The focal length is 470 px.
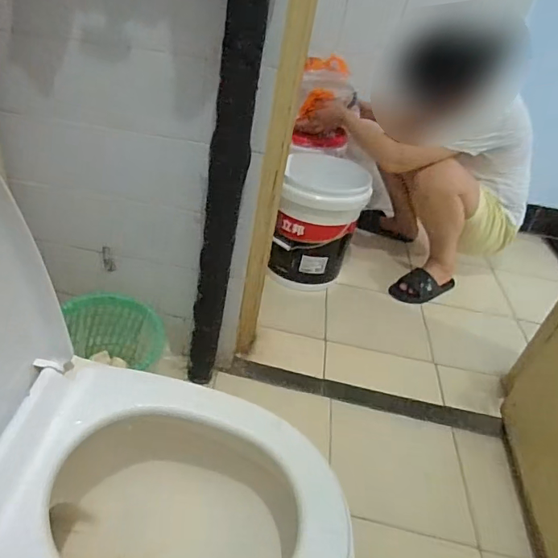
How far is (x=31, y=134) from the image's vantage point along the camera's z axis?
2.956ft

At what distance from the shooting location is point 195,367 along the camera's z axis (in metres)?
1.161

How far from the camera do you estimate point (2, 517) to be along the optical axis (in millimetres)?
446

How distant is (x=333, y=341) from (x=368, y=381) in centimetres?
14.3

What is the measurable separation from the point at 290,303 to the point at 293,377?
30.1 cm

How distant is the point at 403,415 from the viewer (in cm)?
126.9

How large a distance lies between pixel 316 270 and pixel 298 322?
0.647 feet

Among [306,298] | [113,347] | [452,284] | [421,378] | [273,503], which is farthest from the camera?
[452,284]

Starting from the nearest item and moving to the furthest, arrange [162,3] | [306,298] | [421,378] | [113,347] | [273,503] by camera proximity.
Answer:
[273,503]
[162,3]
[113,347]
[421,378]
[306,298]

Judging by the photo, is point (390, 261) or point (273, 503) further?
point (390, 261)

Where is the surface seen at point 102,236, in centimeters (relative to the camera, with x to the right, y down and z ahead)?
(-41.3, -9.9, 104.1)

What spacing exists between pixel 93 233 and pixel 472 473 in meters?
1.036

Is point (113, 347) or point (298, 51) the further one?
point (113, 347)

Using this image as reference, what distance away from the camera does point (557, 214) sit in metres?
2.181

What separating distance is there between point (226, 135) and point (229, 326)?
0.481 meters

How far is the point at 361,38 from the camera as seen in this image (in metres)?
1.780

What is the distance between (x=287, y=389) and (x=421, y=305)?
607 mm

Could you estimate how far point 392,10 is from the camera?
5.570 feet

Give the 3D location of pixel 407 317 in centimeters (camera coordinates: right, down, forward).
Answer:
(38.9, 12.3, 154.3)

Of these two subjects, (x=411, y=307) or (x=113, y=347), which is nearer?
(x=113, y=347)

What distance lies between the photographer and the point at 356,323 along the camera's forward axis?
146.9 centimetres

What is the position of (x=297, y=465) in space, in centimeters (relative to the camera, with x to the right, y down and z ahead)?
(1.9, 22.6, 57.3)

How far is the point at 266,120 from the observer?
2.800ft
